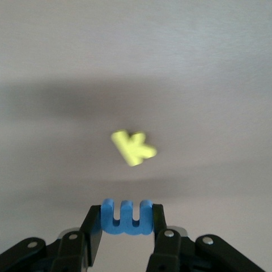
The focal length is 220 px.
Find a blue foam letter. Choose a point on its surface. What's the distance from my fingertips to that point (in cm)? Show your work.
Where the fingertips would meet: at (126, 216), depth ≈ 16.4 cm
Blue foam letter: at (127, 218), depth ≈ 14.6 cm
Forward = object depth - fingertip depth = 14.6 - 16.4 = -1.8 cm
Right of the fingertips ≈ 0.2 cm
Down from the fingertips ≈ -0.5 cm
Distance = √(forward² + right² + down²) = √((-1.8)² + 0.2² + (-0.5)²) = 1.9 cm
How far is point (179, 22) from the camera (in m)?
0.16
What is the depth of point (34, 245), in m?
0.11
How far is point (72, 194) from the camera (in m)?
0.20
